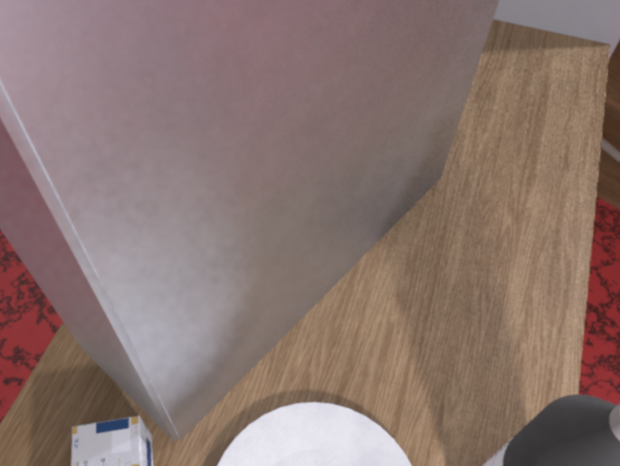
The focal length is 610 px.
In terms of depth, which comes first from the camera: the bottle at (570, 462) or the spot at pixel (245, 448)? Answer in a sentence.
That's the bottle at (570, 462).
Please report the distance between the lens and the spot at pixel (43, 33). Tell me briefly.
25.4 centimeters from the camera.
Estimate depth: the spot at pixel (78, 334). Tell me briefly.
65.6 centimeters from the camera.
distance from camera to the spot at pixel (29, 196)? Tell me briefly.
Looks like 33.6 centimeters.
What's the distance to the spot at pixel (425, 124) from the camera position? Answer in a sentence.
Its depth is about 71.2 centimeters.
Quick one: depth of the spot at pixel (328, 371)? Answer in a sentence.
The camera is 73.2 centimeters from the spot at pixel (328, 371).
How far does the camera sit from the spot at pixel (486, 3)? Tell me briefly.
Estimated at 63.9 centimeters.
